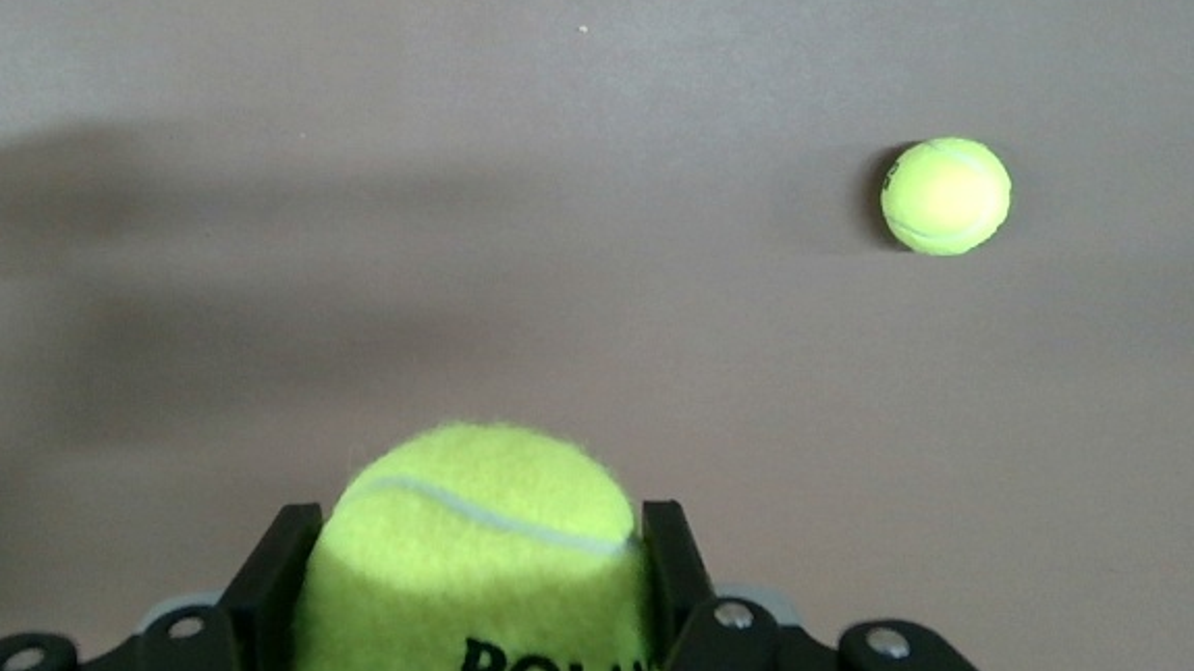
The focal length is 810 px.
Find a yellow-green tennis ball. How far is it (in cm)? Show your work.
Position in the image: (947, 188)
Opposite edges: (945, 138), (945, 254)
Size in the image = 254 − 138 = 116 px
Actual size ≈ 6.5 cm
Depth = focal length × actual size ÷ size in the image = 810 × 6.5 ÷ 116 = 45.4 cm
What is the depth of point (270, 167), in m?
0.497
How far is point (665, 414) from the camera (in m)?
0.518
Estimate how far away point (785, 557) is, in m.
0.532
